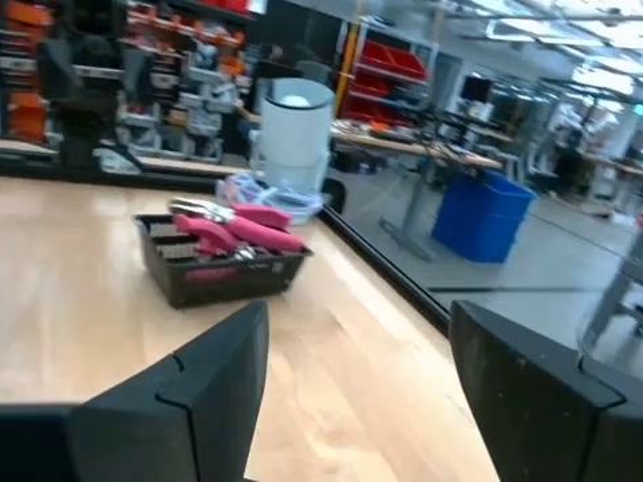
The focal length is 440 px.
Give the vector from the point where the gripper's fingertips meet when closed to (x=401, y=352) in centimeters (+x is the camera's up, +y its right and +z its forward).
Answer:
(-8.9, 6.7, 31.3)

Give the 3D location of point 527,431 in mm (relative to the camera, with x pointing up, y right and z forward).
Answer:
(-33, 35, 74)

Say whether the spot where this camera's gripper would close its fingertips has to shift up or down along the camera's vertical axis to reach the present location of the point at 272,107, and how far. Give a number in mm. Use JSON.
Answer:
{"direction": "up", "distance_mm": 204}

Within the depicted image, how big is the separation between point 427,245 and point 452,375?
9.194ft

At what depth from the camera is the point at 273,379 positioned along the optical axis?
0.341 metres

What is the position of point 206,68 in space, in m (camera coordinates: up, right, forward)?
(0.809, -0.540, 2.047)

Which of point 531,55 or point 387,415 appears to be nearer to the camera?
point 387,415

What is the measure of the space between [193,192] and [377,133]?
6.383ft

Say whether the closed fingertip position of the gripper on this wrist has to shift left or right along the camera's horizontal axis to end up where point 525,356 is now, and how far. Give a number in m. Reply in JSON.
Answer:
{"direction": "right", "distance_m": 0.025}

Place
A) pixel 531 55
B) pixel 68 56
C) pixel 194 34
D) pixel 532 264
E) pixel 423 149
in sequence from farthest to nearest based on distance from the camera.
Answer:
pixel 531 55, pixel 532 264, pixel 423 149, pixel 194 34, pixel 68 56

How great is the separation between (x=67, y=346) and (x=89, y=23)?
1.145 ft

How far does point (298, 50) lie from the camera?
10.237 feet

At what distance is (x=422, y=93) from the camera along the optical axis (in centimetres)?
406.5

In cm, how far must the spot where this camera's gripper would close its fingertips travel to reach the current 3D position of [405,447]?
24.3

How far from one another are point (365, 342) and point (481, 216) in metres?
2.694

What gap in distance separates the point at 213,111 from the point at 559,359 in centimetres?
222.2

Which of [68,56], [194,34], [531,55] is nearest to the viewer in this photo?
[68,56]

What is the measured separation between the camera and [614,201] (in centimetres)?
473.0

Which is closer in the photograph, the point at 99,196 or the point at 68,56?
the point at 68,56

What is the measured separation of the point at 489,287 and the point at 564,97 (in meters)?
3.159

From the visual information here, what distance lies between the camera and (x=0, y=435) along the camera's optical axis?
0.035 metres

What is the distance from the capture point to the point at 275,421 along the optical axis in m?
0.302

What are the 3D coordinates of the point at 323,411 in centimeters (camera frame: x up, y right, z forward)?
(-12.6, 0.1, 32.2)

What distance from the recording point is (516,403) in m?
0.077

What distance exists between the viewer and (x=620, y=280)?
7.216 feet

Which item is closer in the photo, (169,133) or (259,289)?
(259,289)

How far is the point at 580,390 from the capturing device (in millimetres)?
62
